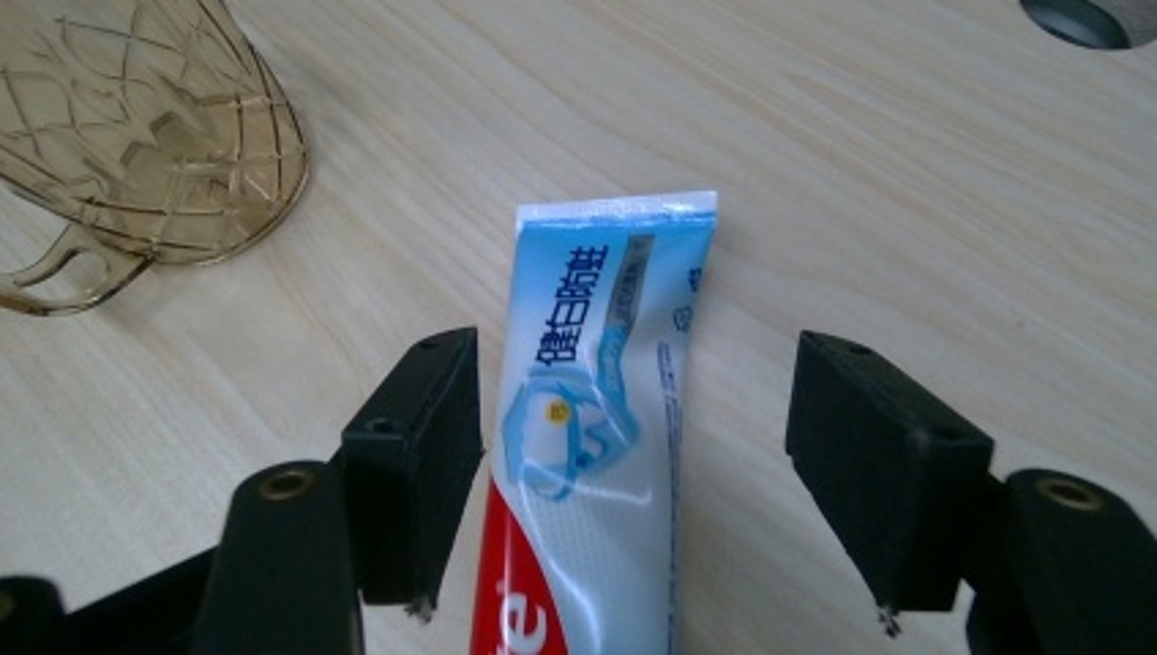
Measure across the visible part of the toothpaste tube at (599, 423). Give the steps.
Physical size ≈ 4.2 cm
Edge pixels: (500, 414), (677, 431)
Size in pixels = sqrt((677 - 500)^2 + (431 - 414)^2) = 178 px
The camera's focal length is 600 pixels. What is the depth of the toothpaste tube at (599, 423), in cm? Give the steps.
Distance = focal length * physical size / size in pixels = 600 * 4.2 / 178 = 14.2 cm
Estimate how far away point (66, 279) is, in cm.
18.5
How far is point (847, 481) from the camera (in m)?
0.083
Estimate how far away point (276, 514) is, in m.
0.062
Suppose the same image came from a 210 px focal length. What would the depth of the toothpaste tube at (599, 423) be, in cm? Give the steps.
Distance = focal length * physical size / size in pixels = 210 * 4.2 / 178 = 5.0 cm
